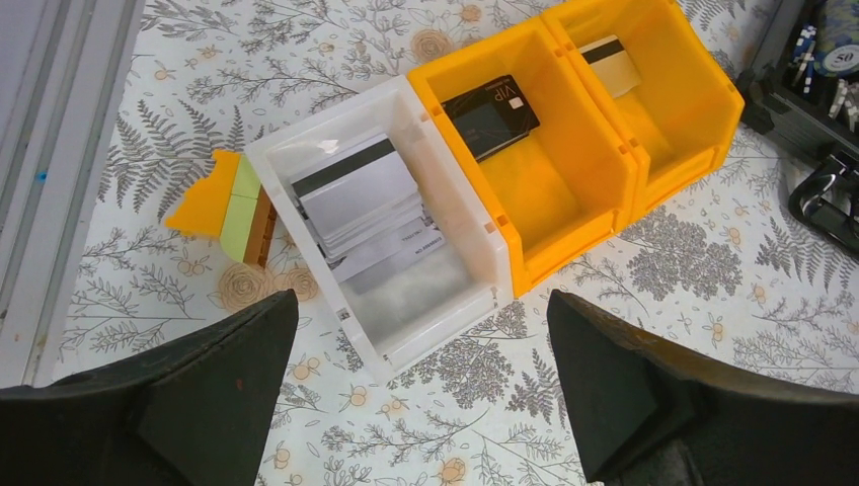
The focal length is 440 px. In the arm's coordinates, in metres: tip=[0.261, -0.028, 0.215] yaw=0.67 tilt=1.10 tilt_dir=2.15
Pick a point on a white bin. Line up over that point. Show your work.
White bin: at (401, 319)
Spot straight below the gripper: (383, 325)
Error right in the picture: about 0.014 m
Error up in the picture: about 0.005 m
Picture right, in the arm's axes = (cos(yaw), sin(yaw)) = (cos(0.67), sin(0.67)) = (0.784, 0.621)
Picture up, in the arm's axes = (-sin(yaw), cos(yaw)) = (-0.621, 0.784)
Move = error right * picture right + error up * picture up = 0.014 * (0.784, 0.621) + 0.005 * (-0.621, 0.784) = (0.008, 0.013) m
Goal = tip + move = (0.261, -0.028) + (0.008, 0.013) = (0.269, -0.015) m
Distance to move = sqrt(0.008^2 + 0.013^2) = 0.015 m
Lined up before the move (within 0.02 m)? 0.015 < 0.02, so yes
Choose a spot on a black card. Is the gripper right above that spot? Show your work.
Black card: at (490, 113)
Spot straight below the gripper: (383, 325)
Error right in the picture: about 0.083 m
Error up in the picture: about 0.178 m
Picture right, in the arm's axes = (cos(yaw), sin(yaw)) = (cos(0.67), sin(0.67)) = (0.784, 0.621)
Picture up, in the arm's axes = (-sin(yaw), cos(yaw)) = (-0.621, 0.784)
Move = error right * picture right + error up * picture up = 0.083 * (0.784, 0.621) + 0.178 * (-0.621, 0.784) = (-0.045, 0.191) m
Goal = tip + move = (0.261, -0.028) + (-0.045, 0.191) = (0.216, 0.163) m
Distance to move = sqrt((-0.045)^2 + 0.191^2) = 0.196 m
Lined up (within 0.02 m)? 0.196 >= 0.02, so no
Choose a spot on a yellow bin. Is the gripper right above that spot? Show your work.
Yellow bin: at (556, 184)
Spot straight below the gripper: (383, 325)
Error right in the picture: about 0.150 m
Error up in the picture: about 0.127 m
Picture right, in the arm's axes = (cos(yaw), sin(yaw)) = (cos(0.67), sin(0.67)) = (0.784, 0.621)
Picture up, in the arm's axes = (-sin(yaw), cos(yaw)) = (-0.621, 0.784)
Move = error right * picture right + error up * picture up = 0.150 * (0.784, 0.621) + 0.127 * (-0.621, 0.784) = (0.039, 0.193) m
Goal = tip + move = (0.261, -0.028) + (0.039, 0.193) = (0.300, 0.165) m
Distance to move = sqrt(0.039^2 + 0.193^2) = 0.197 m
Lined up (within 0.02 m)? 0.197 >= 0.02, so no
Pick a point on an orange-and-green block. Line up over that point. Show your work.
Orange-and-green block: at (225, 212)
Spot straight below the gripper: (383, 325)
Error right in the picture: about -0.117 m
Error up in the picture: about 0.078 m
Picture right, in the arm's axes = (cos(yaw), sin(yaw)) = (cos(0.67), sin(0.67)) = (0.784, 0.621)
Picture up, in the arm's axes = (-sin(yaw), cos(yaw)) = (-0.621, 0.784)
Move = error right * picture right + error up * picture up = -0.117 * (0.784, 0.621) + 0.078 * (-0.621, 0.784) = (-0.140, -0.012) m
Goal = tip + move = (0.261, -0.028) + (-0.140, -0.012) = (0.121, -0.040) m
Distance to move = sqrt((-0.140)^2 + (-0.012)^2) = 0.141 m
Lined up before the move (within 0.02 m)? 0.141 >= 0.02, so no
